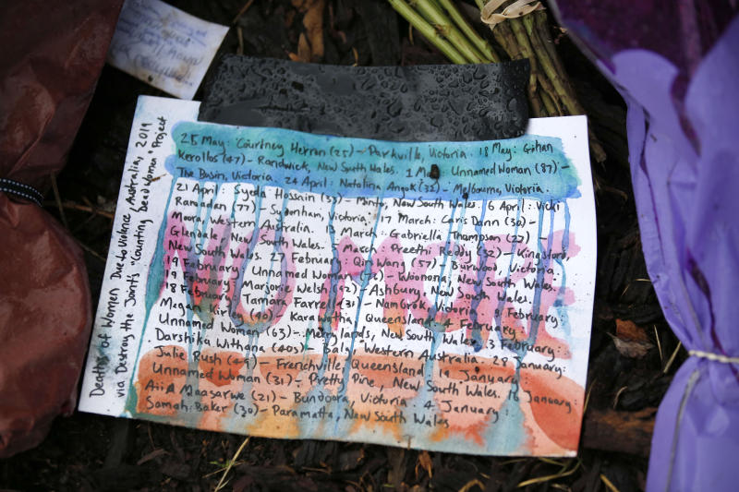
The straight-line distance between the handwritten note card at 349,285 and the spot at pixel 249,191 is 8.5 cm.
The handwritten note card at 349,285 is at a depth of 44.7 cm.
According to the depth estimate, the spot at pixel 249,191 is 46.0 cm from the camera.
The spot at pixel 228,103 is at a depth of 46.9 cm.
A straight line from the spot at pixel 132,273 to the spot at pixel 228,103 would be 12.1 cm long.
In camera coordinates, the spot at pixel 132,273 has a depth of 45.4 cm.
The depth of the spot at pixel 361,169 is 46.0 cm.
